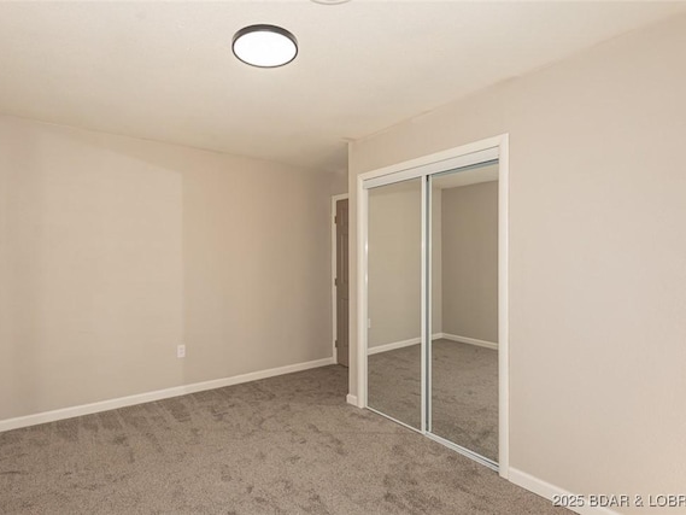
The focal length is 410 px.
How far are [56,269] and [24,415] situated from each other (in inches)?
46.1

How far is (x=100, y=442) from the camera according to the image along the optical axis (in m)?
2.98

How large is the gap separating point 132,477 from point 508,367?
2.41 meters

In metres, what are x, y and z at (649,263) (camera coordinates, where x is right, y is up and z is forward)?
(1.43, -0.03, 1.94)

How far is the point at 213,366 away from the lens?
167 inches

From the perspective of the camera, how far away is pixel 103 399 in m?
3.58

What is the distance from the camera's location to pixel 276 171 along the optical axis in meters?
4.71

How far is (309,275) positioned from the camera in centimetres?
501

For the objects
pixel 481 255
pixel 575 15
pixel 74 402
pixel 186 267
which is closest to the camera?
pixel 575 15

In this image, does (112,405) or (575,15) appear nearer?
(575,15)

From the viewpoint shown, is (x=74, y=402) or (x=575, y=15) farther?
(x=74, y=402)

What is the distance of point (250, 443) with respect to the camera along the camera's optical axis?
117 inches

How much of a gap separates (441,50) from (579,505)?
2.50 meters

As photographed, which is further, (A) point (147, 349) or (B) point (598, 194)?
(A) point (147, 349)

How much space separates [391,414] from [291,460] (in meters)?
1.04

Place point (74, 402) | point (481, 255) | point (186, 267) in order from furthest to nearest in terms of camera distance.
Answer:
point (186, 267), point (74, 402), point (481, 255)

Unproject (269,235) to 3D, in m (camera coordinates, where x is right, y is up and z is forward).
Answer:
(-0.84, 0.25, 4.66)

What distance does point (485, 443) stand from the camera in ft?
9.13

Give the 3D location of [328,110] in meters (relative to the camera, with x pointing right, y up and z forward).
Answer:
(-0.11, 1.08, 3.01)

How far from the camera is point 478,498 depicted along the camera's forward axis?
90.9 inches

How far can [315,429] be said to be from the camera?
3211 millimetres

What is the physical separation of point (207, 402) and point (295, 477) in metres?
1.60

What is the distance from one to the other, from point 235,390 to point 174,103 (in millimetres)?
2758
